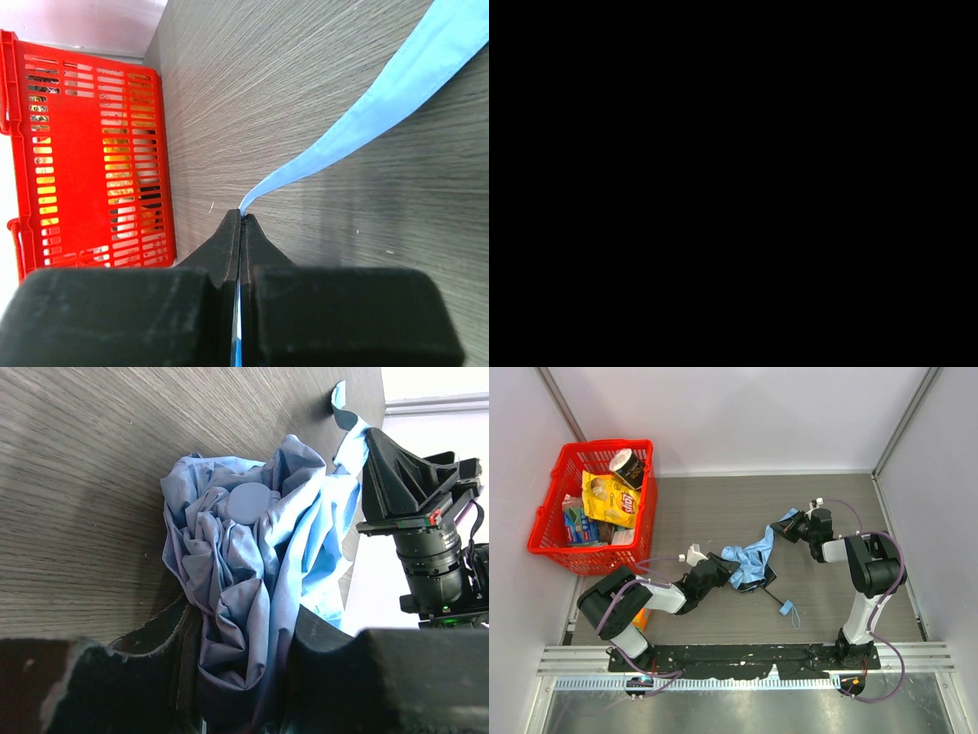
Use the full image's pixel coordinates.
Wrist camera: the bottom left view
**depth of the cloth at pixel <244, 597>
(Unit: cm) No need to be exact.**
9

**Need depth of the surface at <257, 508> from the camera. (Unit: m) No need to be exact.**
0.11

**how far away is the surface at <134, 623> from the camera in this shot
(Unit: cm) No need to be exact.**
16

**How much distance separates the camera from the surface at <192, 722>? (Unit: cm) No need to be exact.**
10

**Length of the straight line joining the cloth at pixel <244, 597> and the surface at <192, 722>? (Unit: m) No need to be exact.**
0.05

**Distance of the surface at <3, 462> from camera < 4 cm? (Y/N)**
N

